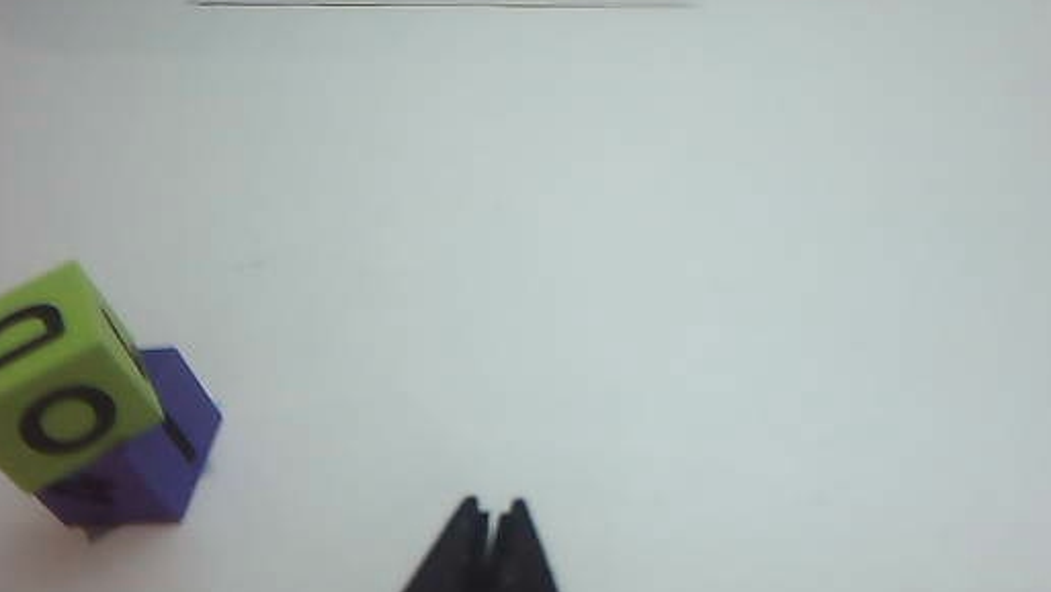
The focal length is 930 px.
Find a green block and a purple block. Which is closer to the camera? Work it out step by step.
Green block: pixel (46, 382), depth ≈ 31.5 cm
Purple block: pixel (142, 484), depth ≈ 35.2 cm
Compare the depths: 31.5 < 35.2
Closer: green block
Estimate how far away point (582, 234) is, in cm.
46.6
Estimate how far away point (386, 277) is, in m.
0.463
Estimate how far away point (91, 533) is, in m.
0.378
